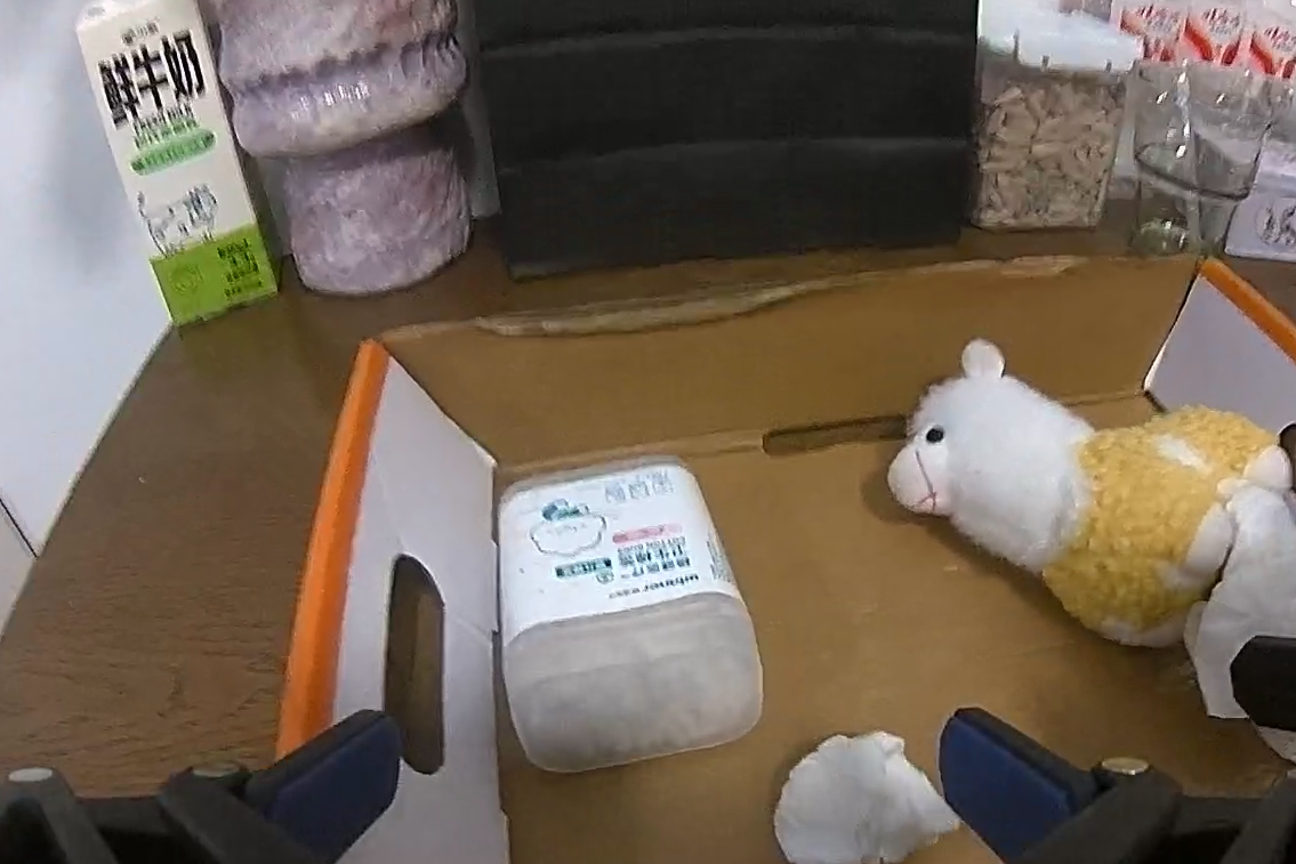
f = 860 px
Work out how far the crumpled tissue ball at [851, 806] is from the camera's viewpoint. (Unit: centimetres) 20 cm
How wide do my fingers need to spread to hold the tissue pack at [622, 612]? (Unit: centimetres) 6 cm
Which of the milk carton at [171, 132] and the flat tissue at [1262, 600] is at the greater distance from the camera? The milk carton
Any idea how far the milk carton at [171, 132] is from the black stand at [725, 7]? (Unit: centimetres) 31 cm
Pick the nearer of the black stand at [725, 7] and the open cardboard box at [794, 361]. The open cardboard box
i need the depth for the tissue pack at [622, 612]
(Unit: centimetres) 22 cm
